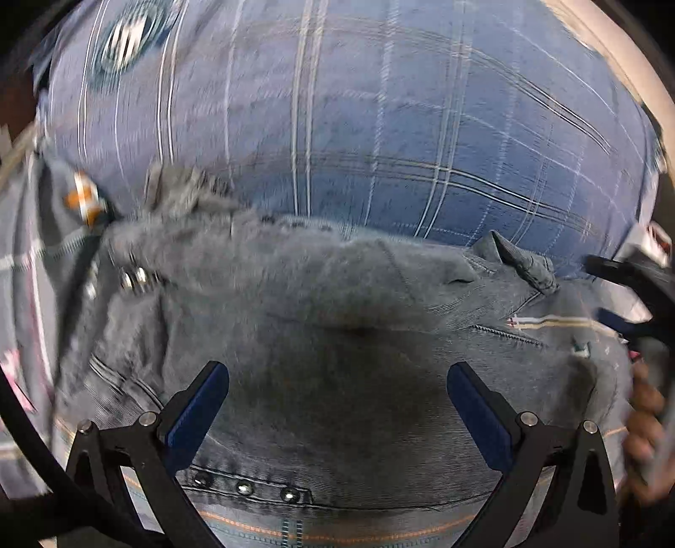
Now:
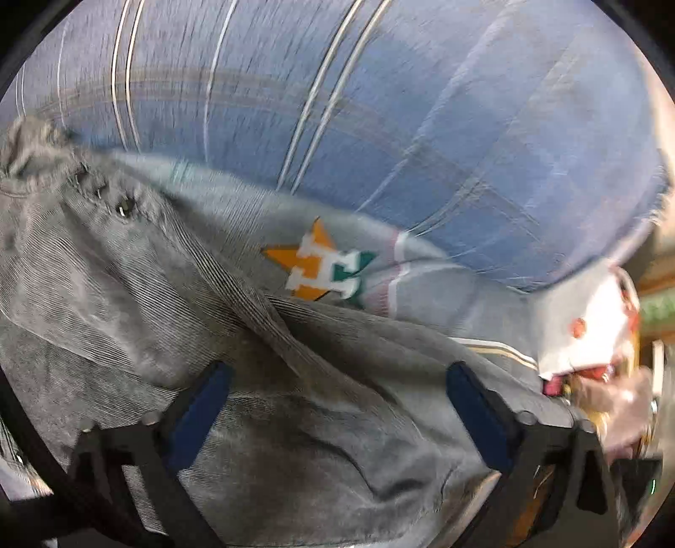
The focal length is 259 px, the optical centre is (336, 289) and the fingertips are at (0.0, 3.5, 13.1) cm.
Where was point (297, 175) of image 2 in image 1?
[429, 225]
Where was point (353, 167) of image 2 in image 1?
[463, 212]
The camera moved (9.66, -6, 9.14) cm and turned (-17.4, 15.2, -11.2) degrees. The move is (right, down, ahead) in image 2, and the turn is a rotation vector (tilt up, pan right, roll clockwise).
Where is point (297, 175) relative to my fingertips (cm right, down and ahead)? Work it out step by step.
Match in image 1: (429, 225)
Lens distortion: too large to triangulate
Depth by eye ≈ 21.0 cm
Right of the camera ≈ -3.4 cm
Down from the camera ≈ -9.9 cm
From the fingertips = (right, down, depth) - fingertips = (-3.4, -9.9, 21.0) - (0.0, 3.5, 13.1) = (-3.4, -13.4, 7.9) cm
Between the fingers? no
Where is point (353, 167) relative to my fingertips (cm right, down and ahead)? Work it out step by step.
Match in image 1: (463, 212)
Lens distortion: too large to triangulate
Depth by eye ≈ 20.2 cm
Right of the camera ≈ 1.4 cm
Down from the camera ≈ -10.3 cm
From the fingertips = (right, down, depth) - fingertips = (1.4, -10.3, 20.2) - (0.0, 3.5, 13.1) = (1.4, -13.8, 7.1) cm
Between the fingers? no
